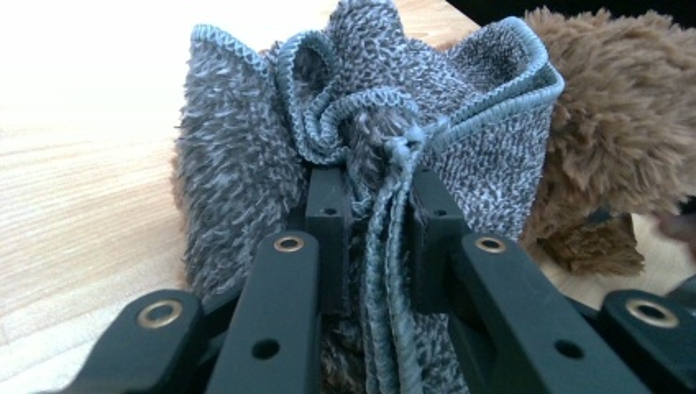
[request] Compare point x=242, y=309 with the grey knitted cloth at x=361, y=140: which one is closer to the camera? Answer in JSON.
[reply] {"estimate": "point x=242, y=309"}
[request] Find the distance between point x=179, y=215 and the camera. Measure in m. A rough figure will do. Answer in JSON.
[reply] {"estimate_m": 0.19}
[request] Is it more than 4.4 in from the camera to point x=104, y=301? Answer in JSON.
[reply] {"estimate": true}
